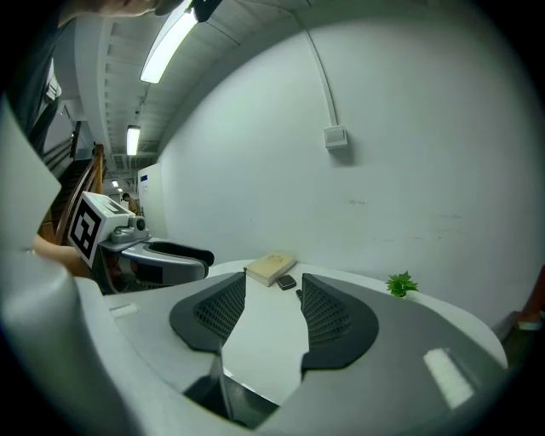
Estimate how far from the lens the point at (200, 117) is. Roughly 100.8 cm.
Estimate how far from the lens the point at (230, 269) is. Roughly 62.6 cm.
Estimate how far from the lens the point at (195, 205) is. Roughly 124.5 cm.
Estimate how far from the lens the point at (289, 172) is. Roughly 60.8 cm.
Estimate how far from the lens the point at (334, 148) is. Roughly 45.6 cm.
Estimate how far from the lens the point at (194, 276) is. Roughly 11.3 cm.
